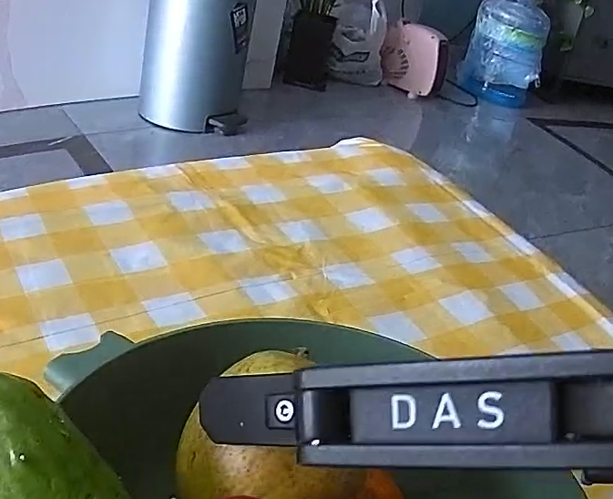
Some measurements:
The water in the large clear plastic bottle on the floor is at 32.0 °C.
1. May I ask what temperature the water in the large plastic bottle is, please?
The water in the large plastic bottle is at 32.0 °C.
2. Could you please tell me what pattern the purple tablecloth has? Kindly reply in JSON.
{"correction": "The tablecloth is yellow and white, not purple.", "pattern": "checked"}
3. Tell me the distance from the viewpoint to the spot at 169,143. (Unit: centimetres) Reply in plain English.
Looking through the camera, the spot at 169,143 is about 153.9 cm away.
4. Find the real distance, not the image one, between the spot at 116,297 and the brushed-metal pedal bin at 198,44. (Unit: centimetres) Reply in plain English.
Between the spot at 116,297 and the brushed-metal pedal bin at 198,44, the distance is 122.7 cm.
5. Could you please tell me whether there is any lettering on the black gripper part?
Yes, there is lettering on the black gripper part.
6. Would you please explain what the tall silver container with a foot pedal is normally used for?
It is normally used for holding rubbish until it is thrown out.
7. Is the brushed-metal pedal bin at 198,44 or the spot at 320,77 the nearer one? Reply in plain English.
Measured from the camera, the closer of the brushed-metal pedal bin at 198,44 and the spot at 320,77 is the brushed-metal pedal bin at 198,44.
